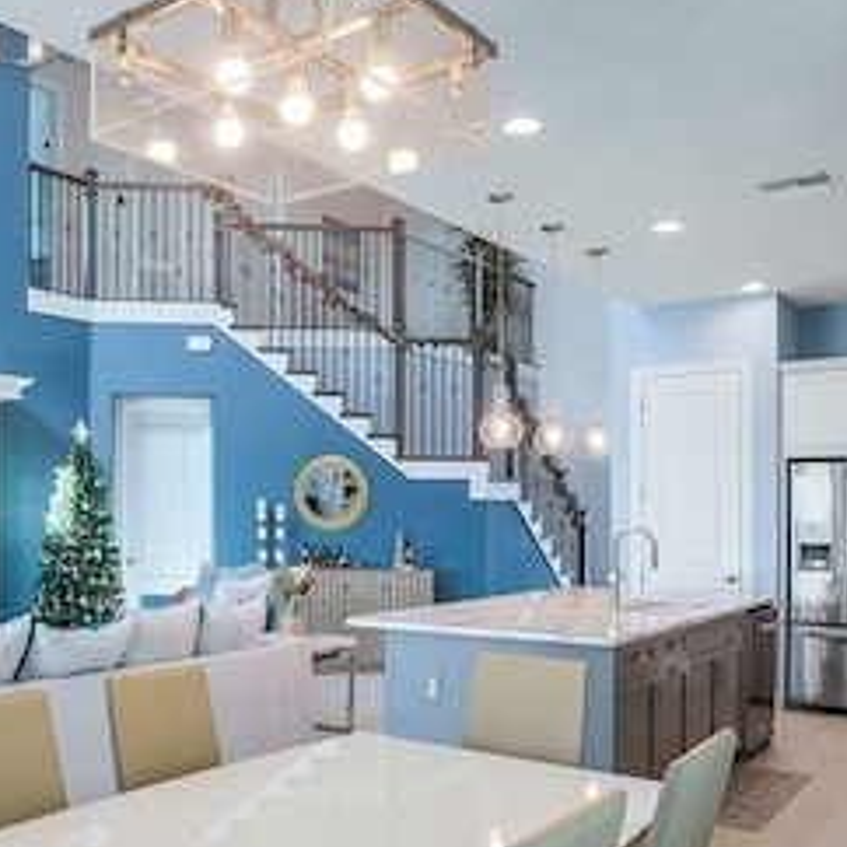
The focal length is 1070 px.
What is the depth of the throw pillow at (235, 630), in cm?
532.8
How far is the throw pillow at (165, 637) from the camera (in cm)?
493.4
